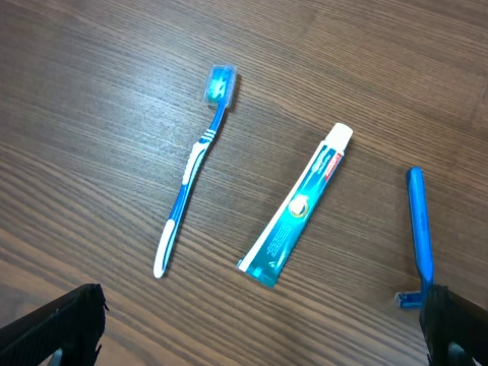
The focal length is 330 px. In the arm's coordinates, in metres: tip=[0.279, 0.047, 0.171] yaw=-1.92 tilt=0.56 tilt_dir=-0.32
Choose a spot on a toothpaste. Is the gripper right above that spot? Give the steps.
Toothpaste: at (262, 260)
Spot straight below the gripper: (267, 247)
Gap right in the picture: about -0.004 m
Gap up in the picture: about -0.010 m
Picture right, in the arm's axes = (cos(yaw), sin(yaw)) = (cos(-1.92), sin(-1.92)) = (-0.342, -0.940)
Picture up, in the arm's axes = (-sin(yaw), cos(yaw)) = (0.940, -0.342)
Move = gap right * picture right + gap up * picture up = -0.004 * (-0.342, -0.940) + (-0.010) * (0.940, -0.342) = (-0.008, 0.007) m
New position = tip + move = (0.279, 0.047) + (-0.008, 0.007) = (0.271, 0.054) m
Length of the move = sqrt((-0.008)^2 + 0.007^2) = 0.011 m
Lined up (within 0.02 m)? 0.011 < 0.02, so yes
